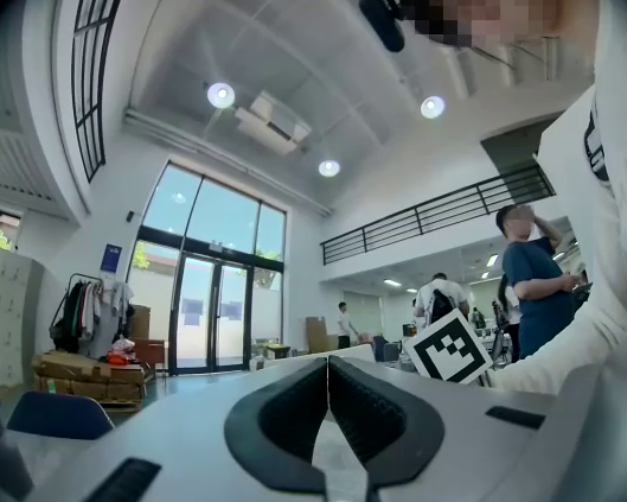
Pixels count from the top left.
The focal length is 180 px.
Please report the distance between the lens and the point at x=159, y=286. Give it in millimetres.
2958 mm.
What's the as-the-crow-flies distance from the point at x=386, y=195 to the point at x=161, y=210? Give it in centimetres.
582 cm.
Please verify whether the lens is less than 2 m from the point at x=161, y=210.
No.
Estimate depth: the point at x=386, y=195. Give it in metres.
5.00 m.
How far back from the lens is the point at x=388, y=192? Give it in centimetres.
499 cm.
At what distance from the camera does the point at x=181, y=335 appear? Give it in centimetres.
300 cm.
